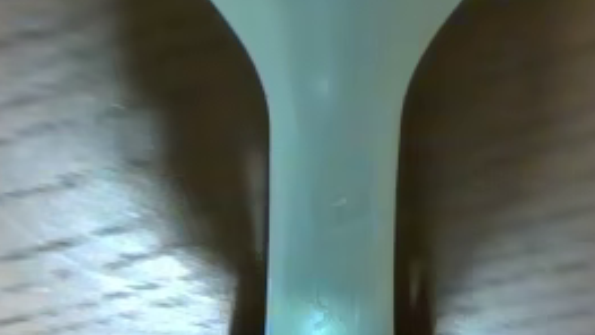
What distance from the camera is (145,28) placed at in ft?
0.247

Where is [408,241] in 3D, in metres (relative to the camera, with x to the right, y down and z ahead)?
(0.013, 0.009, 0.086)

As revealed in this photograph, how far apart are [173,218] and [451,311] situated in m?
0.036

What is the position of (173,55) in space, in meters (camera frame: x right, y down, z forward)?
(-0.013, -0.012, 0.077)

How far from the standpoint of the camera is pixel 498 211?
0.273 feet

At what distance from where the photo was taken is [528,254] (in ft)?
0.281

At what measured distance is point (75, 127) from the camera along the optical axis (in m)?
0.082

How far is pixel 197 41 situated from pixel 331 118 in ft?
0.052

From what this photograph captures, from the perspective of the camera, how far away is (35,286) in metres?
0.094

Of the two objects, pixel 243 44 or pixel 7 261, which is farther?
pixel 7 261

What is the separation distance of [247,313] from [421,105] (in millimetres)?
35

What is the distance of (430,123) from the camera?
0.078m

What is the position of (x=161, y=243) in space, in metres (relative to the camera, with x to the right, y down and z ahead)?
(-0.016, 0.009, 0.089)

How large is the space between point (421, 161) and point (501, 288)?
0.067 feet

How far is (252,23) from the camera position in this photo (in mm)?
69

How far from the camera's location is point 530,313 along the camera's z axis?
0.296 feet

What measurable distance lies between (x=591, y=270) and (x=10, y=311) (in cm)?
7.3

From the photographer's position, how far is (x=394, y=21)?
68mm

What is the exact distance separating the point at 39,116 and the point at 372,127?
37mm
